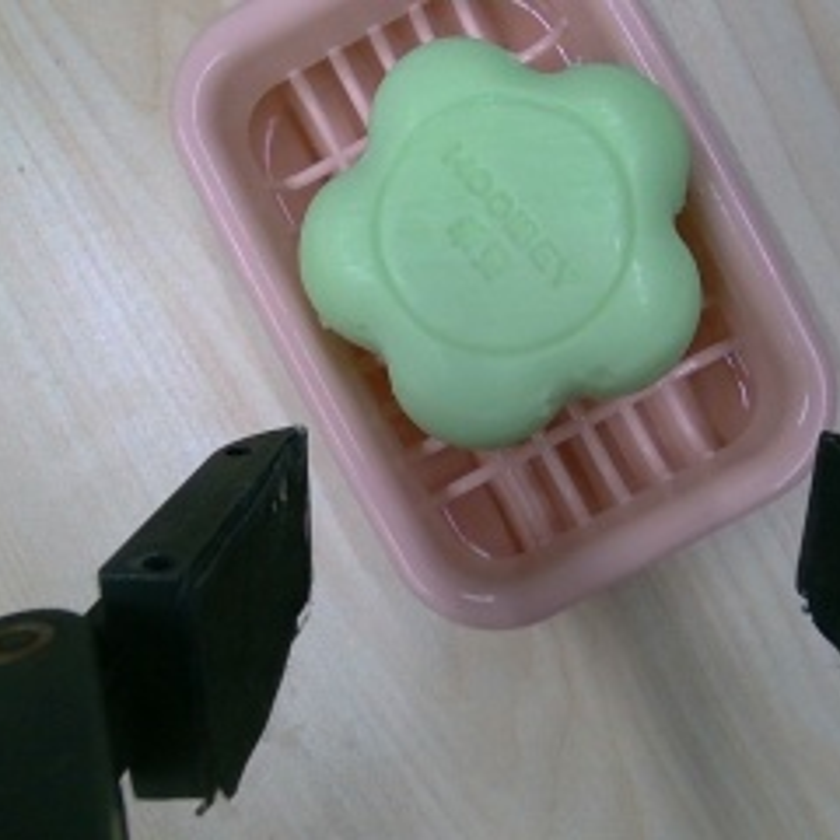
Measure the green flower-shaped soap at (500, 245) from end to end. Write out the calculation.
Real span ~ 6.0 cm
Edges: (500, 50), (500, 442)
Span in the image = 442 - 50 = 392 px
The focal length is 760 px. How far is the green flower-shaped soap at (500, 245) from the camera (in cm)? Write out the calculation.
Distance from the camera = focal length * real span / span in the image = 760 * 6.0 / 392 = 11.6 cm
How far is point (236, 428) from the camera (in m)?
0.17
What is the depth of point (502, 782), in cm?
16.6
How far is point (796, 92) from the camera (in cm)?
16.2
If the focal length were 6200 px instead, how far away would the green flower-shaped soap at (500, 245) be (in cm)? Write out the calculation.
Distance from the camera = focal length * real span / span in the image = 6200 * 6.0 / 392 = 94.9 cm
